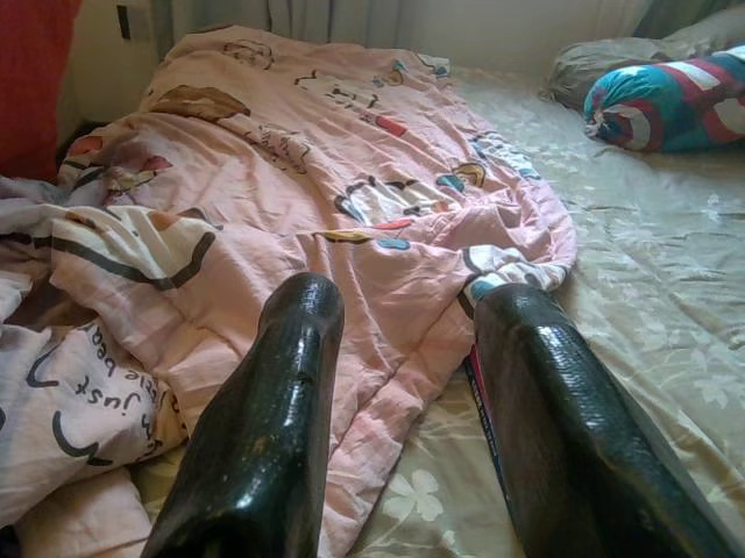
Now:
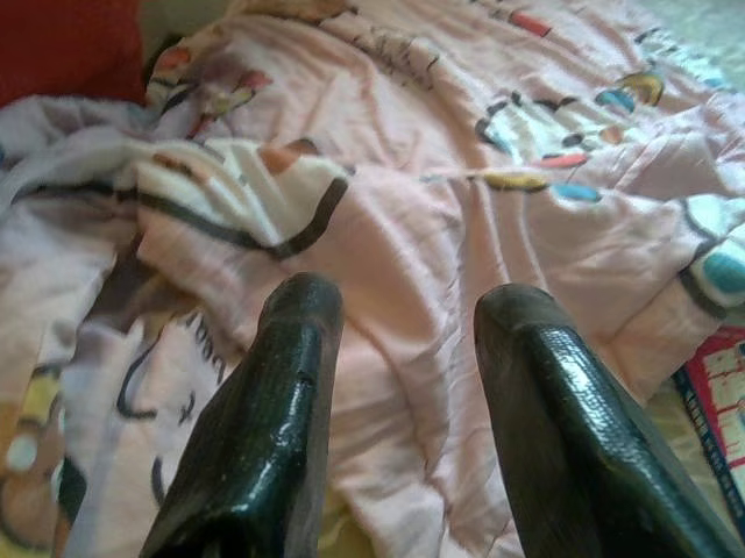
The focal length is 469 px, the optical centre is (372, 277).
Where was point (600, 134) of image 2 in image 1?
[432, 206]
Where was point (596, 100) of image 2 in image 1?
[436, 182]
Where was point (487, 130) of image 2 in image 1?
[343, 203]
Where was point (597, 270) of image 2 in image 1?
[403, 295]
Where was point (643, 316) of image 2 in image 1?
[435, 326]
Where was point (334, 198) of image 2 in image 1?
[205, 246]
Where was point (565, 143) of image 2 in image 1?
[405, 213]
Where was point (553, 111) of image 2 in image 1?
[400, 189]
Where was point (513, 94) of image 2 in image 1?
[370, 177]
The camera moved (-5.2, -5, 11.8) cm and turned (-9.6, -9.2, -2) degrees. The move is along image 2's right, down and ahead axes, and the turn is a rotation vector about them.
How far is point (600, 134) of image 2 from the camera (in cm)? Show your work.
Same point in image 1: (432, 206)
Lens distortion: small
Without the rotation = (432, 206) rotated by (9.6, 9.2, 2) degrees = (519, 122)
Parallax in x = 519 − 600 = -81 px
Pixels from centre = 519 − 372 = 147 px
Depth = (focal length × move right − pixels from centre × move ahead) ÷ parallax = (469 × (-5.2) − 147 × 11.8) ÷ (-81) = (-2438.8 − 1734.6) ÷ (-81) = -4173.4 ÷ (-81) = 51.5 cm
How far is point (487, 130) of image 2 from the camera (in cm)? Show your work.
Same point in image 1: (343, 203)
Lens distortion: small
Without the rotation = (343, 203) rotated by (9.6, 9.2, 2) degrees = (423, 119)
Parallax in x = 423 − 487 = -64 px
Pixels from centre = 423 − 372 = 51 px
Depth = (focal length × move right − pixels from centre × move ahead) ÷ parallax = (469 × (-5.2) − 51 × 11.8) ÷ (-64) = (-2438.8 − 601.8) ÷ (-64) = -3040.6 ÷ (-64) = 47.5 cm
